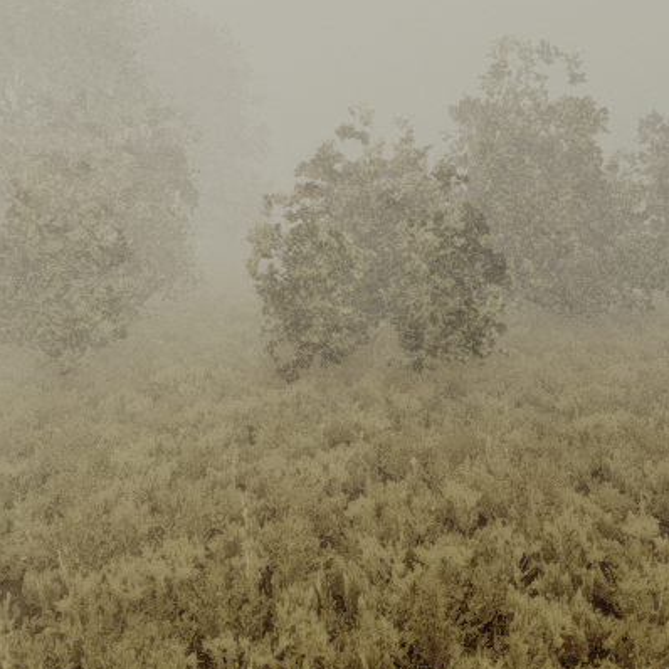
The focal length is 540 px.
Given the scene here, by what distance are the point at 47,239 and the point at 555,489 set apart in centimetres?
926

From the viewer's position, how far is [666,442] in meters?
7.71

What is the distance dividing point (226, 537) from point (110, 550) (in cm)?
115

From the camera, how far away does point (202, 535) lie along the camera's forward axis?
635 centimetres

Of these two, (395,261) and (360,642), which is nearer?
(360,642)

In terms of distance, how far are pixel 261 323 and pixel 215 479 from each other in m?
7.90

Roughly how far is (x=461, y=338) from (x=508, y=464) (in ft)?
8.83

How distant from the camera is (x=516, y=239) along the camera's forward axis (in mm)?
13062

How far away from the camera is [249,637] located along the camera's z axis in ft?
15.6

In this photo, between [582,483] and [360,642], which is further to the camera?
[582,483]

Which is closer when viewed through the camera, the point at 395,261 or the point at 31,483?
the point at 31,483

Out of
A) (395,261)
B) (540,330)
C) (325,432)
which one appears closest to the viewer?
(325,432)

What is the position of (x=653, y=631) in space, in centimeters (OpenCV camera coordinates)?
(262, 239, 473)

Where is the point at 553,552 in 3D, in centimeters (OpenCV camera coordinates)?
(227, 220, 586)

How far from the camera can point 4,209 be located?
1571 centimetres

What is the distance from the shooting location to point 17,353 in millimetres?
11974

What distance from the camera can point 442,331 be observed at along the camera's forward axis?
10564mm

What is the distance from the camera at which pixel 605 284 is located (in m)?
15.2

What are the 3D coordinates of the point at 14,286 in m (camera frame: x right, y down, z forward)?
(-6.50, -1.03, 11.08)

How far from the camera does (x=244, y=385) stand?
10772 mm

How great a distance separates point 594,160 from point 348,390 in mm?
9332

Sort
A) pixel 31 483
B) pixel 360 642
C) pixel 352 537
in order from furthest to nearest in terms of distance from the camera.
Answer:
pixel 31 483 > pixel 352 537 > pixel 360 642

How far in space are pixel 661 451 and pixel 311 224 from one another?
22.7ft
